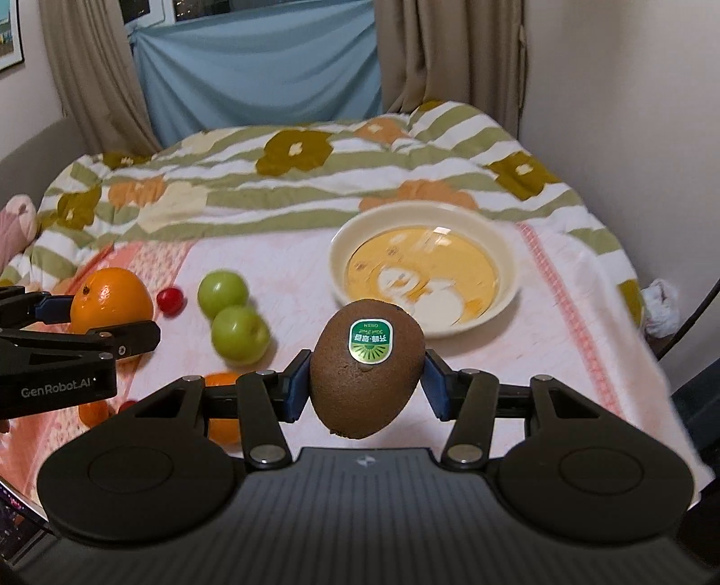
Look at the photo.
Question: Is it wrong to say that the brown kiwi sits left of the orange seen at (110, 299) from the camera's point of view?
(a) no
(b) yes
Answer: b

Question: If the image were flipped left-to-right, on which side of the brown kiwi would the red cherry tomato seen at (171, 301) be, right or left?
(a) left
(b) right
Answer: b

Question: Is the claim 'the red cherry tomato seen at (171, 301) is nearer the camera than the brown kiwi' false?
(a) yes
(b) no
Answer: a

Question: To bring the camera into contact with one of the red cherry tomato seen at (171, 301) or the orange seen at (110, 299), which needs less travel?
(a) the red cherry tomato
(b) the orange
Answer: b

